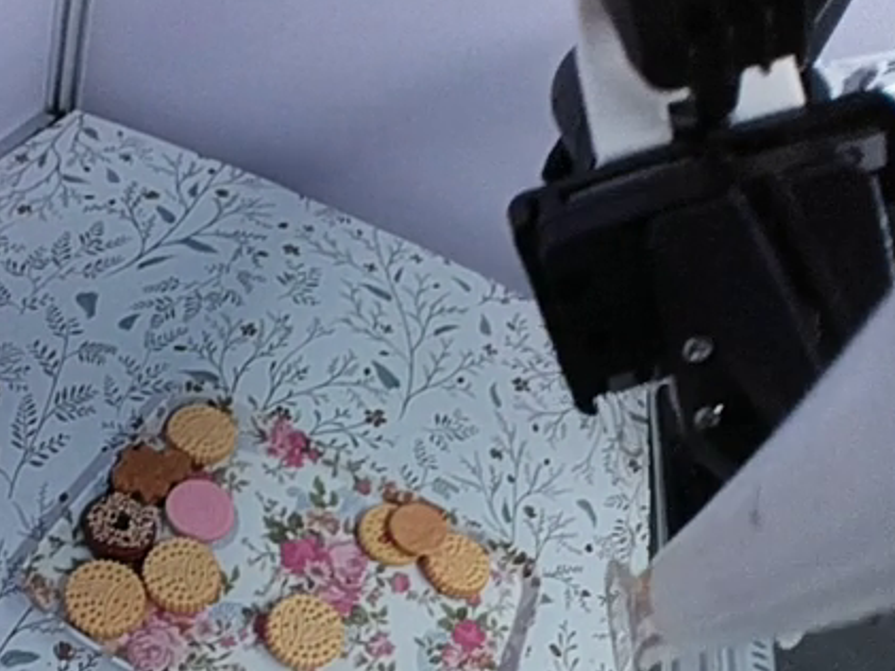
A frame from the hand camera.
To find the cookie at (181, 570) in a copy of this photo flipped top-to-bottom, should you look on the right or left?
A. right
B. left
B
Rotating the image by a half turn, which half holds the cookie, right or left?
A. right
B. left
A
